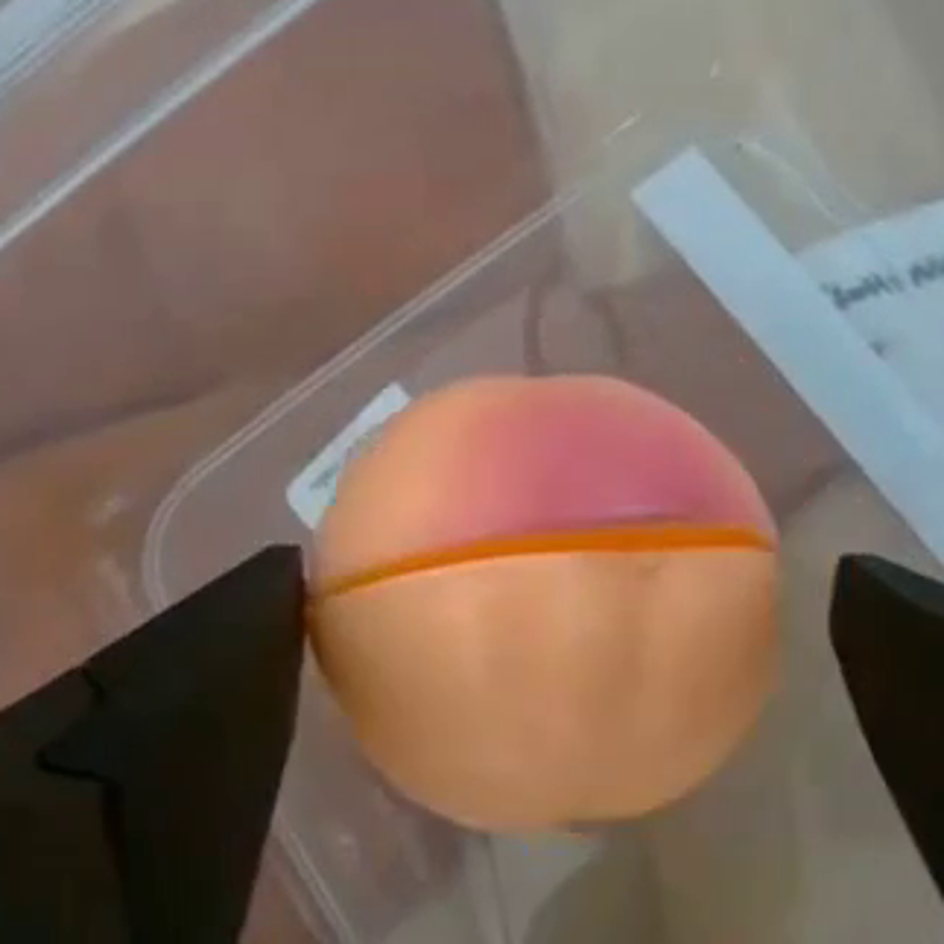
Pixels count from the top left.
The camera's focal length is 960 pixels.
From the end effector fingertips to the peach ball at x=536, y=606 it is 1.1 centimetres.
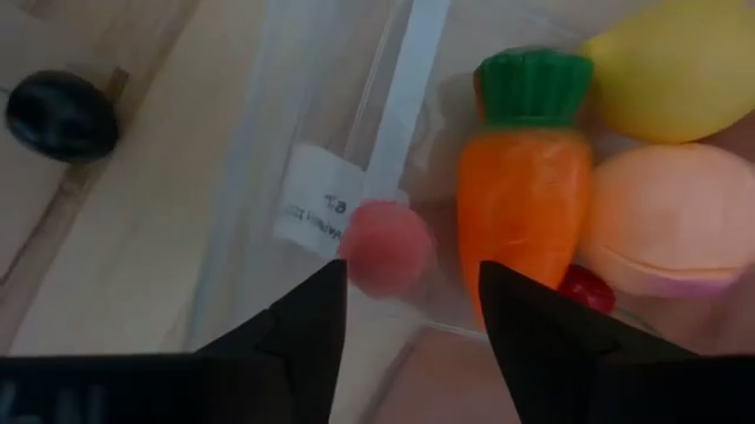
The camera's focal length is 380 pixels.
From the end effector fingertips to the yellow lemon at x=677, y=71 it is 9.5 centimetres.
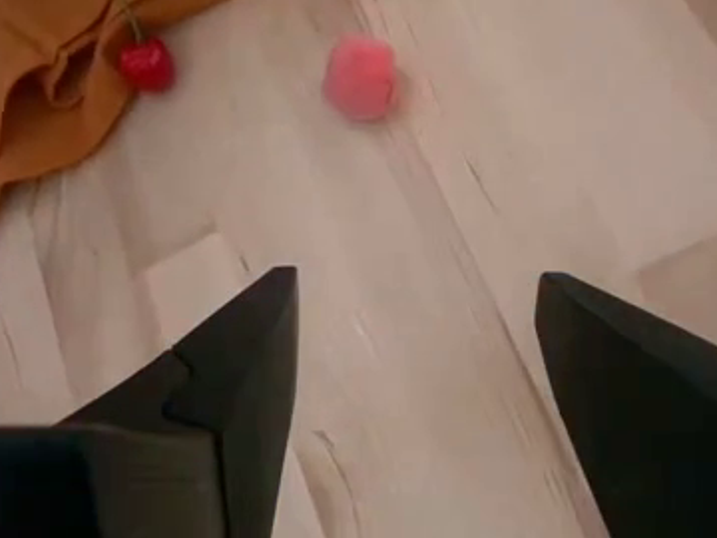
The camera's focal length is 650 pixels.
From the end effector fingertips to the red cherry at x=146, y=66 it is 21.3 centimetres.
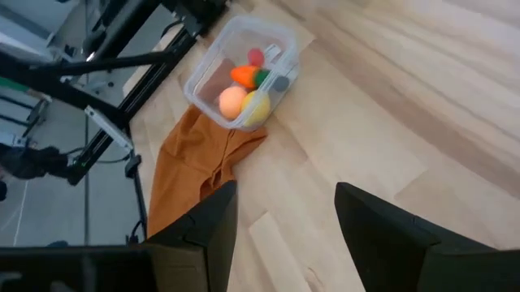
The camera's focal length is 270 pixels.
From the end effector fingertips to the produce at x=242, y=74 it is 36.2 centimetres.
